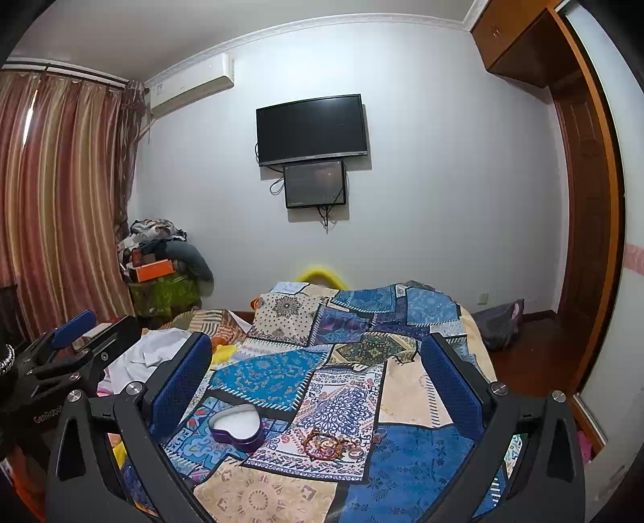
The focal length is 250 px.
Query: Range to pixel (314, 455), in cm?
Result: Approx. 28.1 cm
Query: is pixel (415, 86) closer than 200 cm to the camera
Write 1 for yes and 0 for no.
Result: 1
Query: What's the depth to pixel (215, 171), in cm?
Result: Approx. 171.3 cm
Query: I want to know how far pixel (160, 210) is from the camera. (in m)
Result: Approx. 1.879 m
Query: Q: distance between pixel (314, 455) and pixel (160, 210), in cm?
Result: Approx. 223.4 cm
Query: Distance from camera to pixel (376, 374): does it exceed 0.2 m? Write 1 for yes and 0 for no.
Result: 1
